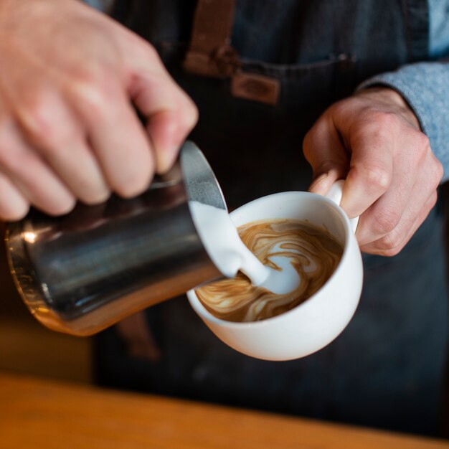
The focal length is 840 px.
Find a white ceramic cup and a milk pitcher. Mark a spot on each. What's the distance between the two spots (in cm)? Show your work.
White ceramic cup: at (318, 306), depth ≈ 42.3 cm
Milk pitcher: at (115, 251), depth ≈ 40.8 cm
Difference in the image plane ≈ 10.4 cm
Depth difference = 42.3 − 40.8 = 1.5 cm
Distance = √(difference in the image plane² + depth difference²) = √(10.4² + 1.5²) = 10.5 cm
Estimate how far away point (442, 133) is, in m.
0.538
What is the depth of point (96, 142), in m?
0.377
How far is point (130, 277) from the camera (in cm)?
41.6
